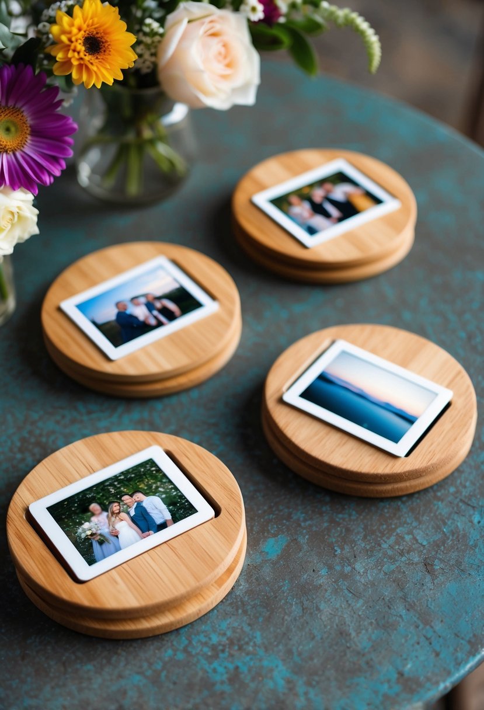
Input: Tell me how wide the glass vase at <132, 144> is. Round it.
Output: Somewhere near 3 in.
Input: what is distance of the glass vase at <132, 144> to the camera
Round it.
Output: Roughly 27 in from the viewpoint.
Input: how wide the round wooden coaster at <156, 563> is? Round it.
Output: Somewhere near 4 in.
Input: Quick one: depth of the round wooden coaster at <156, 563>? Round it.
Output: Roughly 21 in.
